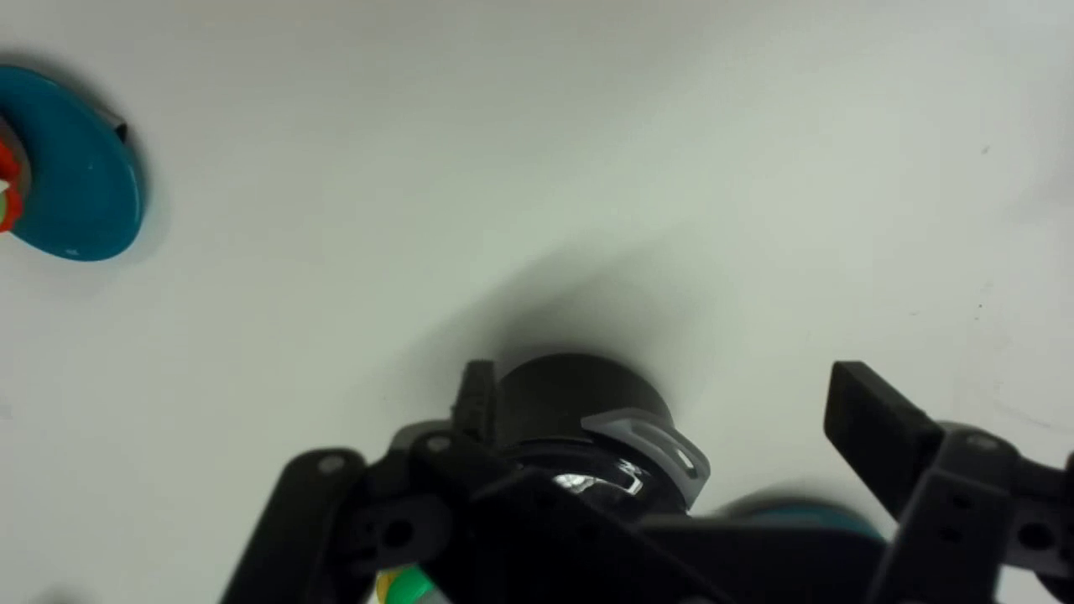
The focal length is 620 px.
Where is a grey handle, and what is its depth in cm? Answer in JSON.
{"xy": [632, 426], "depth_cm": 26.1}
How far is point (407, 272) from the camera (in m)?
0.322
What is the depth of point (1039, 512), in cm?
11.1
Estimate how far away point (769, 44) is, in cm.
25.3
